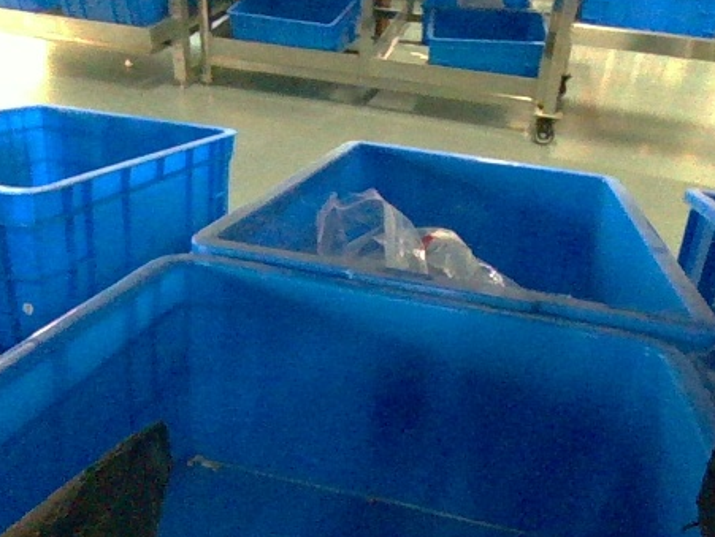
What depth would a depth sensor at the camera report for the point at (51, 523)?
1: 16.1 centimeters
2: 10.8 centimeters
3: 4.9 centimeters
4: 7.3 centimeters
4
Is the point at (233, 469) less than 30 centimeters out from the lens?
1: Yes
2: No
2
How far is the point at (233, 469) from the point at (251, 377)?
1: 7.5 centimeters
2: 4.7 centimeters
1
In terms of depth, which comes first from the camera: the point at (386, 514) or the point at (116, 198)?
1: the point at (116, 198)
2: the point at (386, 514)
2
is the point at (251, 377) further away than 100 centimeters from cam
1: Yes
2: No
2
please estimate depth for the point at (619, 211)
1: 68.1 centimeters
2: 147.6 centimeters
1
What's the depth of the point at (690, 243) in this frame?
1: 36.1 centimeters
2: 75.0 centimeters
3: 17.4 centimeters
2
